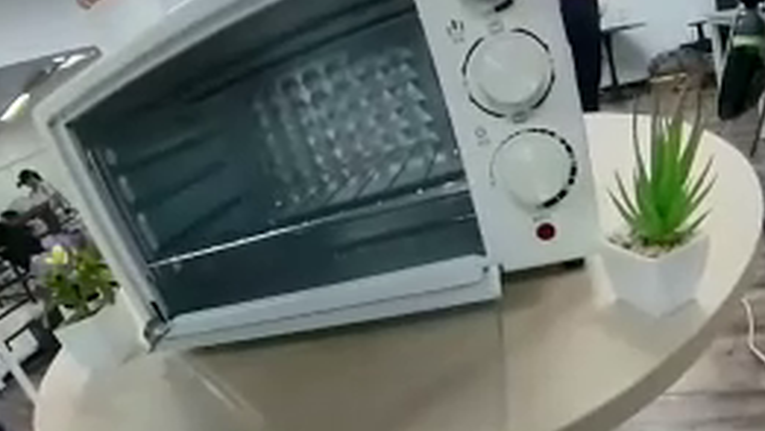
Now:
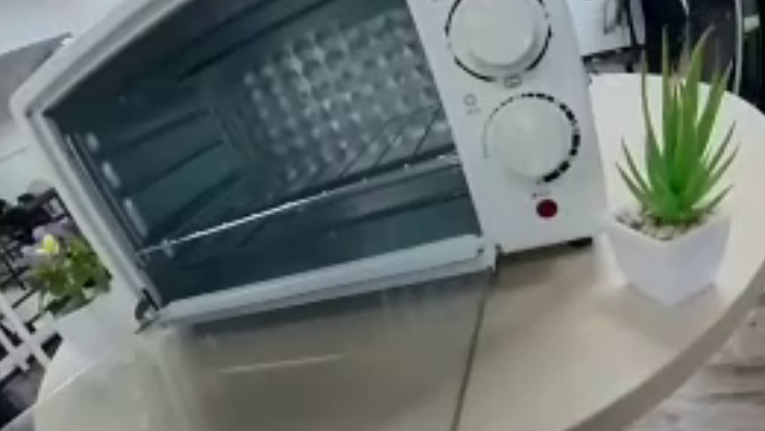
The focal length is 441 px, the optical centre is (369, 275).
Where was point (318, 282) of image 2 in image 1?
[328, 298]
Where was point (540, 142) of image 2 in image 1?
[541, 172]
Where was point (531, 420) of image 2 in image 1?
[537, 417]
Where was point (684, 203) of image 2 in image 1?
[668, 226]
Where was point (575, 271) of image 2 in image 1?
[569, 288]
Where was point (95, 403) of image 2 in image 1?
[98, 409]
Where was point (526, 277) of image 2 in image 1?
[524, 294]
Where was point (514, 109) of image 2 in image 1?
[519, 142]
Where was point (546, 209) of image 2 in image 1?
[545, 232]
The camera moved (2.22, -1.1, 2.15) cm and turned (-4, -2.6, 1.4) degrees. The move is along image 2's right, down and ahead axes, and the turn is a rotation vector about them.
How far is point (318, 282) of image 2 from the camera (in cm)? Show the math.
Same point in image 1: (328, 298)
Lens distortion: small
Without the rotation = (328, 298) rotated by (4, 2.6, -1.4) degrees = (348, 268)
Parallax in x = 348 − 318 = 30 px
Pixels from centre = 348 − 369 = -21 px
Depth = (focal length × move right − pixels from centre × move ahead) ÷ parallax = (441 × 2.22 − (-21) × 2.15) ÷ 30 = (979.02 − (-45.15)) ÷ 30 = 1024.17 ÷ 30 = 34.1 cm
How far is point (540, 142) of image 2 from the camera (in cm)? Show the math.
Same point in image 1: (541, 172)
Lens distortion: too large to triangulate
Depth ≈ 22.9 cm
